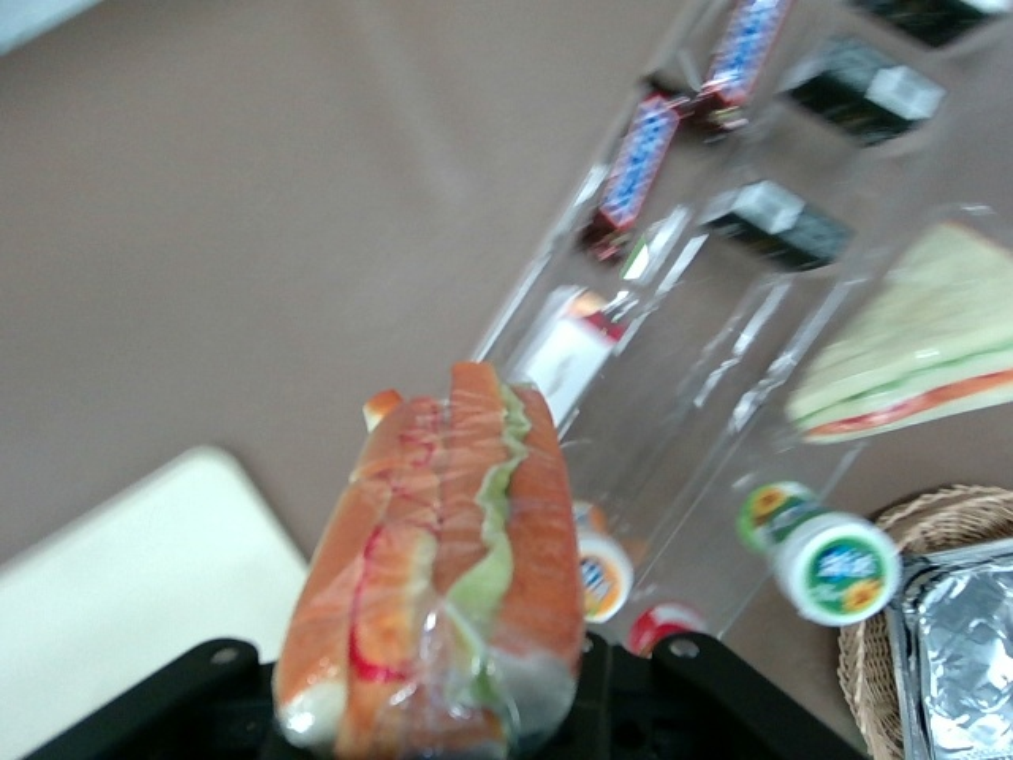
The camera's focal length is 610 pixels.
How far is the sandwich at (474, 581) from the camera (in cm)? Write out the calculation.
Actual size: about 4.3 cm
Opposite edges: (325, 534), (581, 616)
Size in pixels = sqrt((581 - 325)^2 + (616 - 534)^2) = 269 px
Distance = focal length * actual size / size in pixels = 610 * 4.3 / 269 = 9.8 cm
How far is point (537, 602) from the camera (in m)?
0.09
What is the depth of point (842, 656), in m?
0.54
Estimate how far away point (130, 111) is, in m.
0.51
